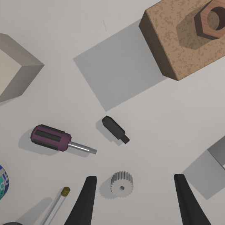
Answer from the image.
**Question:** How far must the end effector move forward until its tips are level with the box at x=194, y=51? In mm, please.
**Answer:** About 76 millimeters along the axis.

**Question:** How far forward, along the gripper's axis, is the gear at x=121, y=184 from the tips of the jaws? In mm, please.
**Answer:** Close to 75 millimeters.

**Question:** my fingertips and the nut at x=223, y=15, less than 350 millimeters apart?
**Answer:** Yes

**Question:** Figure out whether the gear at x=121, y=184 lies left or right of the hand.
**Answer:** For the gear at x=121, y=184, it's left.

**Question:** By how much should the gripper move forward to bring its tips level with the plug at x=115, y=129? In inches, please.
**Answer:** Close to 4.1 inches.

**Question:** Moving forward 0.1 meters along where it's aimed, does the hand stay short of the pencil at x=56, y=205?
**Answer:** No

